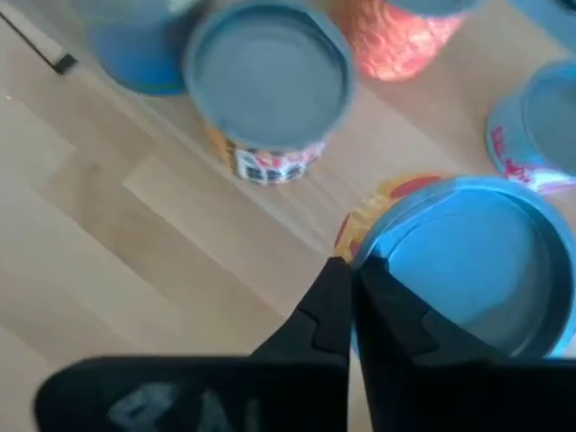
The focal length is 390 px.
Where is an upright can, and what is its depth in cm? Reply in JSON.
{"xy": [271, 77], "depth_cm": 15.4}
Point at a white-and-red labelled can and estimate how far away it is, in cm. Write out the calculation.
Position in the image: (565, 120)
Opposite edges: (552, 64), (566, 179)
Apparent size = sqrt((566 - 552)^2 + (179 - 64)^2) = 116 px
Actual size: about 6.1 cm
Depth = focal length * actual size / apparent size = 390 * 6.1 / 116 = 20.5 cm
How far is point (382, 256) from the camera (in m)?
0.108
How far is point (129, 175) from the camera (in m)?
0.337
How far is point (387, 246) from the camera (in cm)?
10.8
